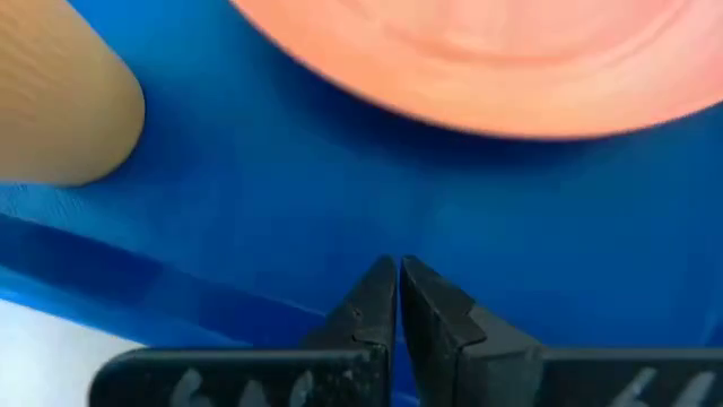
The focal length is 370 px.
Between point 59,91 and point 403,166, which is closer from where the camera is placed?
point 59,91

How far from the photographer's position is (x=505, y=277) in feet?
0.450

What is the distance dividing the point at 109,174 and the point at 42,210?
0.091 feet

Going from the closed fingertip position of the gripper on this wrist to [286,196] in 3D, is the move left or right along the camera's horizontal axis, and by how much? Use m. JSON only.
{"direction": "left", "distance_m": 0.040}

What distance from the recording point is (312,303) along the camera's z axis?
0.449 ft

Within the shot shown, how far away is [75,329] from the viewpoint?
0.134 m

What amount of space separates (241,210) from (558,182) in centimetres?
12.4

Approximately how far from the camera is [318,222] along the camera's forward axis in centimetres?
14.1

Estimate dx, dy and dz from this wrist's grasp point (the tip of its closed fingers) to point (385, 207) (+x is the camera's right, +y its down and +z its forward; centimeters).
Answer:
(-0.2, -1.9, 3.2)

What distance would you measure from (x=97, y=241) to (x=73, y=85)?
6.0cm

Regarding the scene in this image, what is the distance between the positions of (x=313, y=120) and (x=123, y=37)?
0.269ft

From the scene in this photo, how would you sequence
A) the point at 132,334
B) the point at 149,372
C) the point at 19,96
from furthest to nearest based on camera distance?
1. the point at 132,334
2. the point at 19,96
3. the point at 149,372

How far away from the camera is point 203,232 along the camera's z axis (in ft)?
0.455

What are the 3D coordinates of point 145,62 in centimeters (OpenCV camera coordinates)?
(-8.7, -5.8, 14.4)

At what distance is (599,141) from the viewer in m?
0.145

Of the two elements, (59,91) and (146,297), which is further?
(146,297)

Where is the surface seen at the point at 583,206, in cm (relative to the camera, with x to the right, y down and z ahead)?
(8.5, 0.0, 14.1)

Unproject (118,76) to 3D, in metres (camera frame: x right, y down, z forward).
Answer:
(-0.084, -0.044, 0.123)

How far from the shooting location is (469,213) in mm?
141

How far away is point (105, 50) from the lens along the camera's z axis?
119mm

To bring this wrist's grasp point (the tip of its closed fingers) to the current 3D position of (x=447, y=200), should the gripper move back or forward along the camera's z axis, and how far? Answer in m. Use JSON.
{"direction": "forward", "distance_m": 0.033}

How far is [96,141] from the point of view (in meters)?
0.121

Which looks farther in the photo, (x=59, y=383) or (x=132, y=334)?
(x=59, y=383)

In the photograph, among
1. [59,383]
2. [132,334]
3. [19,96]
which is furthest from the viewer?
[59,383]

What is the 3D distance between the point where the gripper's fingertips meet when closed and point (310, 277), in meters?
0.043

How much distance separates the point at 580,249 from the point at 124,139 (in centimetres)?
17.6

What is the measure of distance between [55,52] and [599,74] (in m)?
0.174
